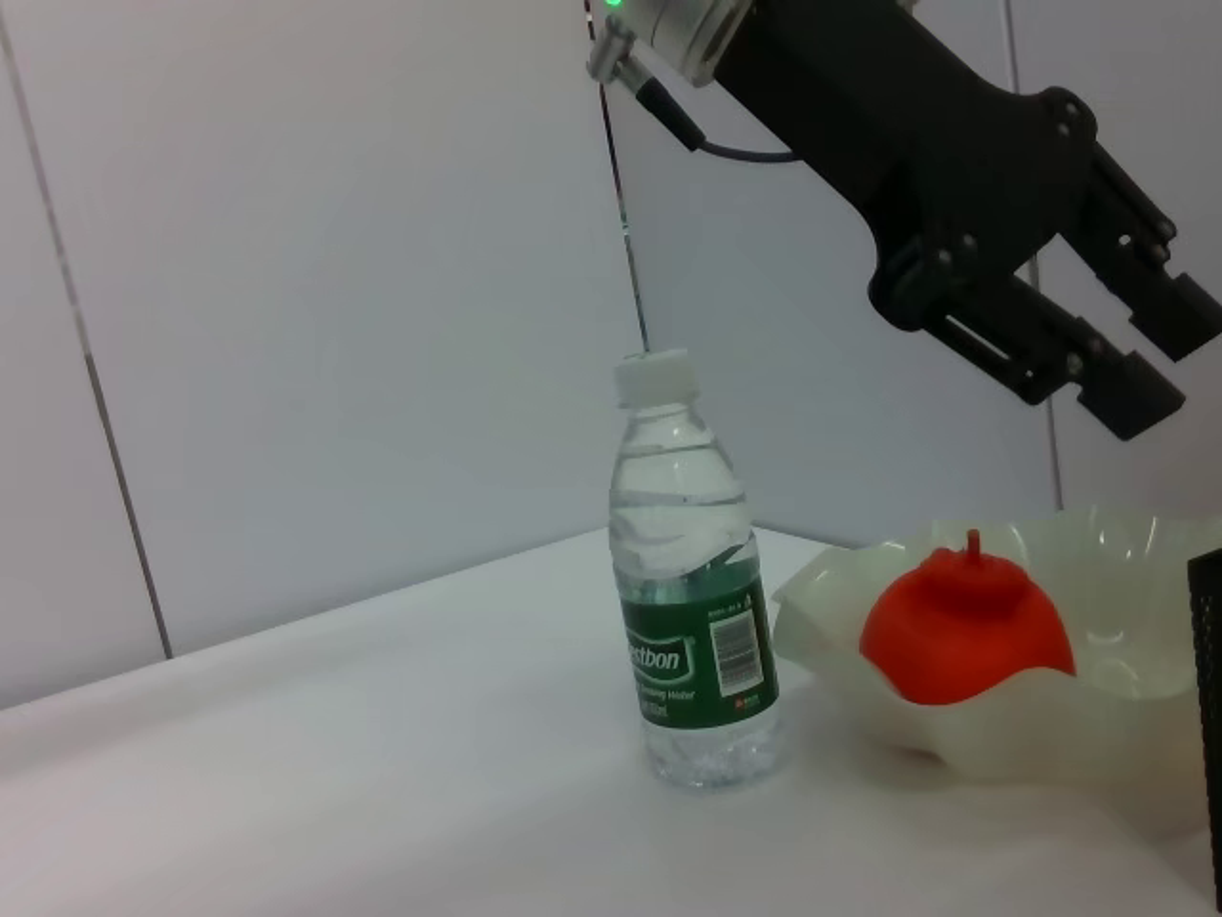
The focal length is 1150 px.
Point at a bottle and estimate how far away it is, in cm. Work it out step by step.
Location: (684, 554)
Edges: (653, 355), (721, 785)
Size in the image = √((721 − 653)² + (785 − 355)²) = 435 px
Physical size ≈ 17.4 cm
Distance = focal length × physical size ÷ size in the image = 1150 × 17.4 ÷ 435 = 46.0 cm
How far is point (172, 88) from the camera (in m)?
0.753
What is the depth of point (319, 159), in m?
0.796
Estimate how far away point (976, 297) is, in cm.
32.8
